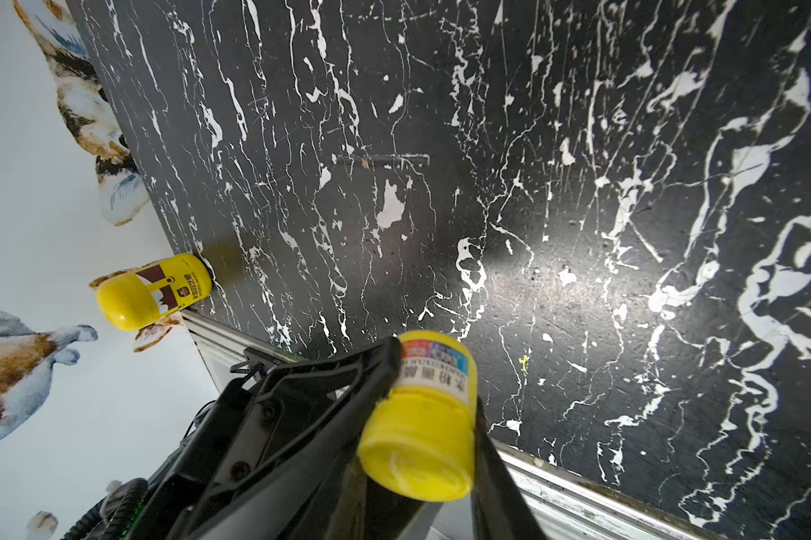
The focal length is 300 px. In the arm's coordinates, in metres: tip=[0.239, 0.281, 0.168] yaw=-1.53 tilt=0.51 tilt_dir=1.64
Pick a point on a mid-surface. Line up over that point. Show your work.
Mid-surface: pixel (570, 183)
Going straight down, the gripper lands at: (423, 448)
Error right in the image ≈ 0.015 m
Error up in the image ≈ 0.050 m
Image right, in the arm's axes = (cos(yaw), sin(yaw)) = (cos(-1.53), sin(-1.53)) = (0.041, -0.999)
Image up, in the arm's axes = (-sin(yaw), cos(yaw)) = (0.999, 0.041)
Move = error right × image right + error up × image up = 0.015 × (0.041, -0.999) + 0.050 × (0.999, 0.041) = (0.051, -0.013) m
Goal = tip + move = (0.239, 0.281) + (0.051, -0.013) = (0.290, 0.268) m
Distance to move = √(0.051² + (-0.013)²) = 0.053 m
Lined up to begin with (within 0.02 m)? 0.053 ≥ 0.02, so no
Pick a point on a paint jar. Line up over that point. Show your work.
Paint jar: pixel (417, 452)
Going straight down, the gripper lands at: (423, 448)
Error right in the image ≈ 0.005 m
Error up in the image ≈ 0.018 m
Image right, in the arm's axes = (cos(yaw), sin(yaw)) = (cos(-1.53), sin(-1.53)) = (0.041, -0.999)
Image up, in the arm's axes = (-sin(yaw), cos(yaw)) = (0.999, 0.041)
Move = error right × image right + error up × image up = 0.005 × (0.041, -0.999) + 0.018 × (0.999, 0.041) = (0.018, -0.004) m
Goal = tip + move = (0.239, 0.281) + (0.018, -0.004) = (0.257, 0.277) m
Distance to move = √(0.018² + (-0.004)²) = 0.018 m
Lined up to begin with (within 0.02 m)? 0.018 < 0.02, so yes
